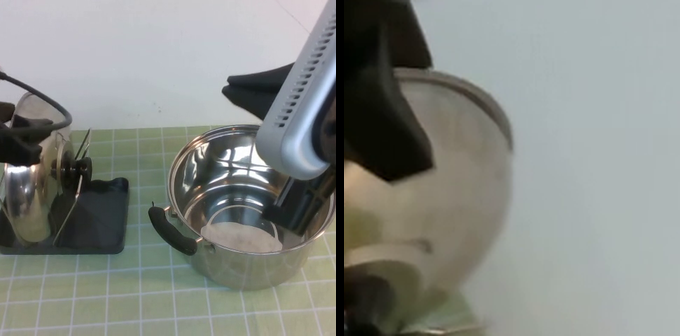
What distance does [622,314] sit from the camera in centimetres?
64.1

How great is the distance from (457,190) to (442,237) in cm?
2.4

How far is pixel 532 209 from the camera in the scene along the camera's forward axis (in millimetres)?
692

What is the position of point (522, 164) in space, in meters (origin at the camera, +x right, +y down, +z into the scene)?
(0.007, -0.002, 0.696)

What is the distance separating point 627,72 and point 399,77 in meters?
0.27

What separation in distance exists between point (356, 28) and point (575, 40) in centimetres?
34.5

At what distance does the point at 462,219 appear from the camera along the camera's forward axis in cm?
45.0

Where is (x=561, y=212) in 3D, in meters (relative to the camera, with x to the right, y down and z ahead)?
(0.032, 0.029, 0.673)

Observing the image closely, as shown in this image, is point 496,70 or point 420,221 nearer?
point 420,221

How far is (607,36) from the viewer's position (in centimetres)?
63.6

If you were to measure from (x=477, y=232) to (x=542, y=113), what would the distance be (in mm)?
225

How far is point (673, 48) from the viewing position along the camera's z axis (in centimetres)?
60.1

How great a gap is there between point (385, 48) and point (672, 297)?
0.33 m

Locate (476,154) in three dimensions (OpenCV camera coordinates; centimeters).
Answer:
(-1.5, -0.6, 43.9)

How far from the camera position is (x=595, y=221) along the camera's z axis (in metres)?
0.65

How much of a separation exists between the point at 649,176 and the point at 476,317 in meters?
0.17

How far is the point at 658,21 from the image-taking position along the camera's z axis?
0.61 metres

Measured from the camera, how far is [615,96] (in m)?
0.63

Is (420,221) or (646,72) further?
(646,72)

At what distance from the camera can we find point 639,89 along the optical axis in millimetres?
620
